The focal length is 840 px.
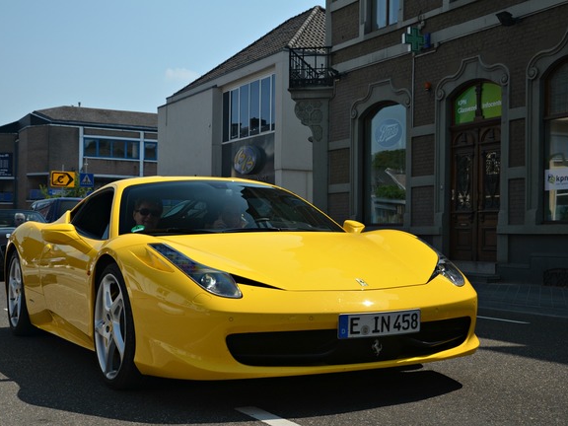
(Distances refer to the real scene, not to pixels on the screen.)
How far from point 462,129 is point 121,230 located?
13787mm

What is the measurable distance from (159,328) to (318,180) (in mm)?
18522

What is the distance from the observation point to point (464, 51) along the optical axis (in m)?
17.7

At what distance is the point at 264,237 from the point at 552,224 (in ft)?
37.6

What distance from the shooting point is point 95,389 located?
4883 mm

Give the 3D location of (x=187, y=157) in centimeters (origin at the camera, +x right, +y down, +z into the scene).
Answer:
(-459, -266, 4017)

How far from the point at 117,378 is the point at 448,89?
14666 mm

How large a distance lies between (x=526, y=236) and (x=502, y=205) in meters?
0.92

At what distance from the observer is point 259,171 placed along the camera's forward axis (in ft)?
113

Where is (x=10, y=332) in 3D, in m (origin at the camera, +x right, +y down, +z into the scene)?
(-2.41, 1.06, 7.42)

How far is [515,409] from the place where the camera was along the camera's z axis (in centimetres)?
434

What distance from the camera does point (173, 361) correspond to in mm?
4275

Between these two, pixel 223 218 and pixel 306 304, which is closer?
pixel 306 304

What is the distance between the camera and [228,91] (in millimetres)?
37353

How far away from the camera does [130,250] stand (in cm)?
479

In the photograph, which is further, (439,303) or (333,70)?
(333,70)

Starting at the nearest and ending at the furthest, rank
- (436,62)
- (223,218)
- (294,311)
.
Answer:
1. (294,311)
2. (223,218)
3. (436,62)

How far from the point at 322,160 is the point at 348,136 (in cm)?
115

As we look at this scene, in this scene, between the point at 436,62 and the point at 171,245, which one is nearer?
the point at 171,245

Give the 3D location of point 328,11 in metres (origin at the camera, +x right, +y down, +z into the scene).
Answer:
(1.20, -5.41, 22.54)

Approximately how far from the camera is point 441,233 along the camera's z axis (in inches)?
720

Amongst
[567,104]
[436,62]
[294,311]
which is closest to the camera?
[294,311]

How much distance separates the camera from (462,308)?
185 inches
